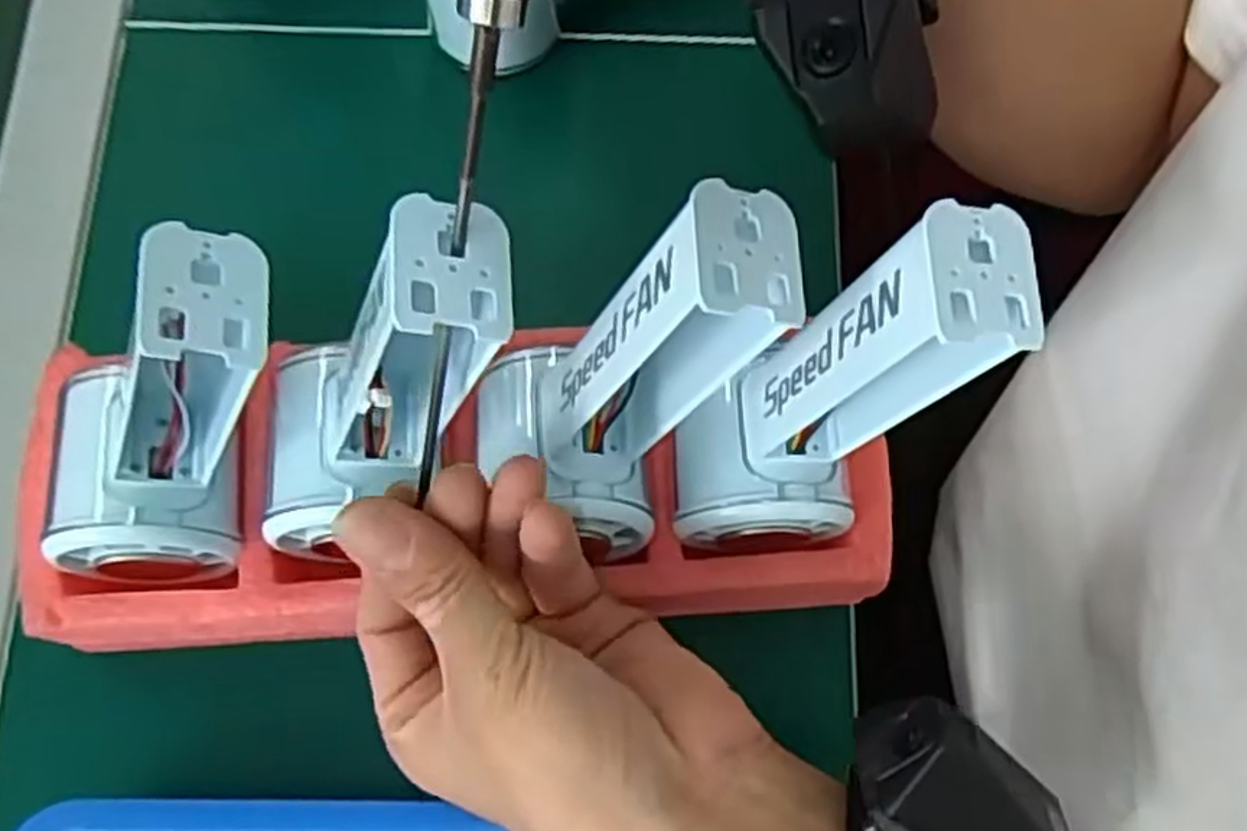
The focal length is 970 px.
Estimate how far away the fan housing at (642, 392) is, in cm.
26.2
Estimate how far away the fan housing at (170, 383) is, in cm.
25.8
